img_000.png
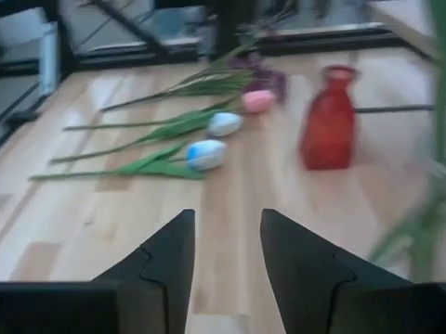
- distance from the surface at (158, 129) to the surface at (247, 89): 6 in
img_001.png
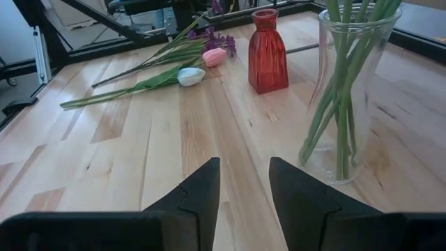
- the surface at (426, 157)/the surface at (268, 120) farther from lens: The surface at (268, 120)
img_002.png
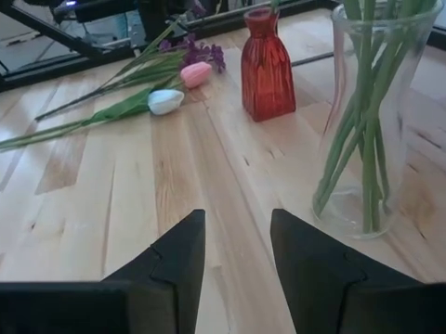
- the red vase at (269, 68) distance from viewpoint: 13 in
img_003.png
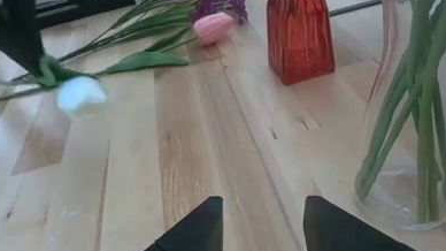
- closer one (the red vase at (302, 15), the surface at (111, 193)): The surface at (111, 193)
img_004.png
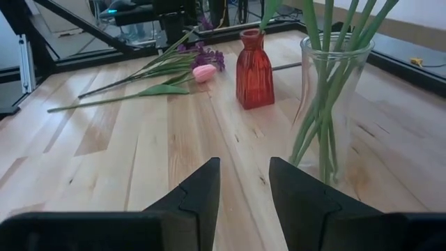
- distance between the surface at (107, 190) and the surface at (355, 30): 11 in
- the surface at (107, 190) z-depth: 10 in
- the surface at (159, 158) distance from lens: 11 in
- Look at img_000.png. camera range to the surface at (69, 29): 25 in
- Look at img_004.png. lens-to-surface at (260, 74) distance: 13 in
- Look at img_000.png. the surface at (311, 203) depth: 13 in
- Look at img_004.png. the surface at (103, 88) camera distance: 19 in
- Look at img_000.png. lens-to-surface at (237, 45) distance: 25 in
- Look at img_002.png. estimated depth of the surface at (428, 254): 8 in
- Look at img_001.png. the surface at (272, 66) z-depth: 13 in
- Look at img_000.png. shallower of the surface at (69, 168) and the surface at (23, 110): The surface at (69, 168)
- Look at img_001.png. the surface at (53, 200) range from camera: 10 in
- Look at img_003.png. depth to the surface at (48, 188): 12 in
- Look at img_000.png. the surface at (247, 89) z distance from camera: 19 in
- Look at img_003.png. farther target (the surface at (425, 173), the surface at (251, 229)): The surface at (251, 229)
